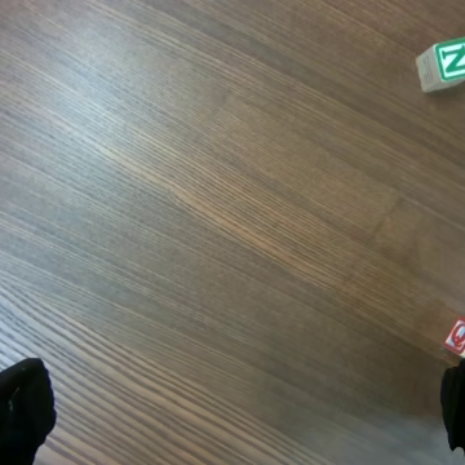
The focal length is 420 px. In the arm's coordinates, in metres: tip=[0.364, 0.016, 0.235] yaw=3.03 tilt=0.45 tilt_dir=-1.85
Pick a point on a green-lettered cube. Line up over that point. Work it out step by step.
Green-lettered cube: at (447, 66)
Spot straight below the gripper: (227, 270)
Gap right in the picture ≈ 0.167 m
Gap up in the picture ≈ 0.160 m
Picture right, in the arm's axes = (cos(yaw), sin(yaw)) = (cos(3.03), sin(3.03)) = (-0.994, 0.111)
Picture up, in the arm's axes = (-sin(yaw), cos(yaw)) = (-0.111, -0.994)
Move = gap right · picture right + gap up · picture up = 0.167 · (-0.994, 0.111) + 0.160 · (-0.111, -0.994) = (-0.184, -0.141) m
Target = tip + move = (0.364, 0.016) + (-0.184, -0.141) = (0.180, -0.125) m
Distance to move = √((-0.184)² + (-0.141)²) = 0.232 m
Lined up before moving (within 0.02 m)? 0.232 ≥ 0.02, so no
